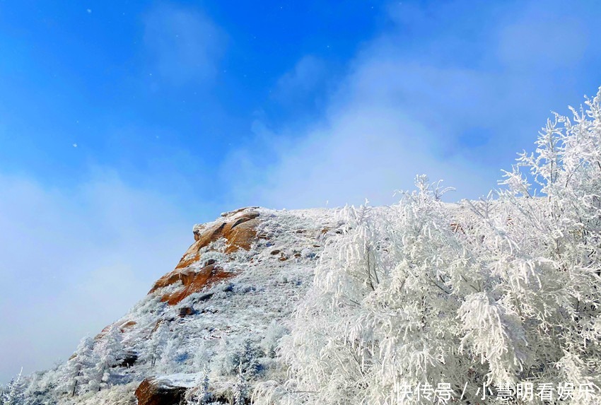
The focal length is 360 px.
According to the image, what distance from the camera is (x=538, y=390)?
5.00 m

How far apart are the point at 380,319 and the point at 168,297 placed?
2731cm

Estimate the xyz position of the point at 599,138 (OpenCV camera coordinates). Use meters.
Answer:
(4.82, -1.04, 5.79)

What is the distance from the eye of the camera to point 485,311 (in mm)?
4418

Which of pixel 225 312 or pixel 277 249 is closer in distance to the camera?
pixel 225 312

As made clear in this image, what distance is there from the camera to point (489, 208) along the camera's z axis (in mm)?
5777

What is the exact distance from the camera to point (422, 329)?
18.4 ft

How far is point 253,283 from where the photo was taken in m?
28.4

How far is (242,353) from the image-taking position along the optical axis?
564 inches

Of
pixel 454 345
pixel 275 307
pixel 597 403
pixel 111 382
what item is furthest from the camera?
pixel 275 307

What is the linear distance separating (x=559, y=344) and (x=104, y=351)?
1797 centimetres

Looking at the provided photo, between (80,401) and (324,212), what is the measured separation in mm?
38565

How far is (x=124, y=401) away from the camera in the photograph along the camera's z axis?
1290 centimetres

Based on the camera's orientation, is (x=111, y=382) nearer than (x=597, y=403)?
No

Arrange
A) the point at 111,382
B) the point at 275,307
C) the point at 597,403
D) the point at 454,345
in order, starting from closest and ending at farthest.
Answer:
1. the point at 597,403
2. the point at 454,345
3. the point at 111,382
4. the point at 275,307

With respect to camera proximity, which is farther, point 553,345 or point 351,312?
point 351,312

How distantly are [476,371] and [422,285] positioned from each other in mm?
1813

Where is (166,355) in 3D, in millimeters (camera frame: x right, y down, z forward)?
(-6672, 7605, 17859)

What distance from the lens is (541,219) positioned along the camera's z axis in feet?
18.3

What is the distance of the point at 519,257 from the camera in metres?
4.98

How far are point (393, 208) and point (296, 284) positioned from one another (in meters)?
21.5

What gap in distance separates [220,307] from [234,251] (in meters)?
9.45

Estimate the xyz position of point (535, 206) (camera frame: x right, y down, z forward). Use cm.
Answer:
(384, 7, 586)
